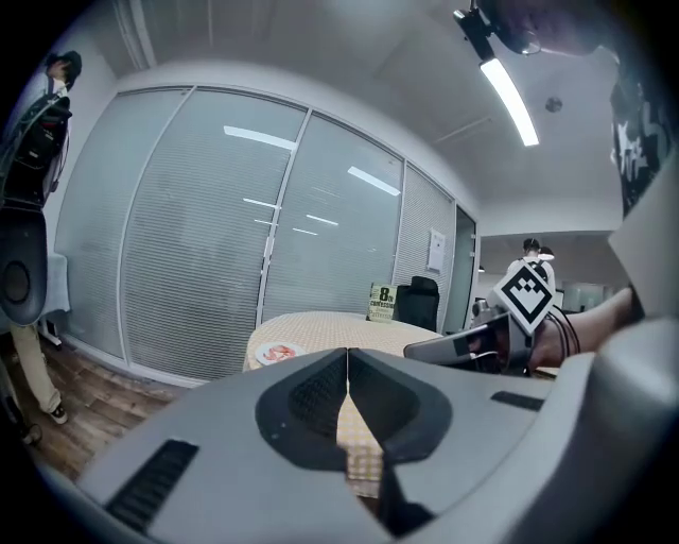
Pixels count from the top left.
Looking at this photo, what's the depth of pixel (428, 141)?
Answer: 168.0 centimetres
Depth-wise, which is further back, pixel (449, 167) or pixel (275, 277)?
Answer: Pixel (449, 167)
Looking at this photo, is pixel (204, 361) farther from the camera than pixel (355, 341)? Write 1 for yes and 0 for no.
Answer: 1
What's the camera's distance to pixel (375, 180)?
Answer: 134.8 centimetres
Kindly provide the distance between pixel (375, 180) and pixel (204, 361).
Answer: 202.1 centimetres
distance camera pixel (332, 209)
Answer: 119.0 centimetres
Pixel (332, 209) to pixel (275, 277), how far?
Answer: 66.2 centimetres
